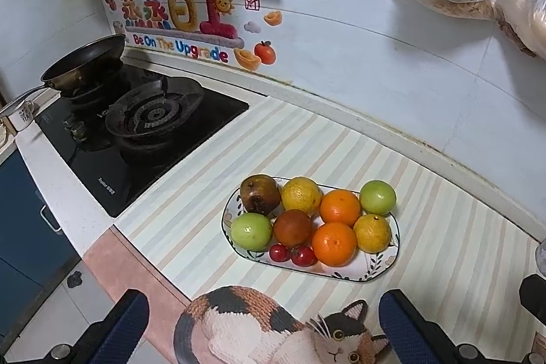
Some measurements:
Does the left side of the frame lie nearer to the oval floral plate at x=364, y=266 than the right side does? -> No
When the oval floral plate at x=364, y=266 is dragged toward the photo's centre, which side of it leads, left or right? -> Left
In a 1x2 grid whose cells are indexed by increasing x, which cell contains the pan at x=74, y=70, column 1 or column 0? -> Column 0
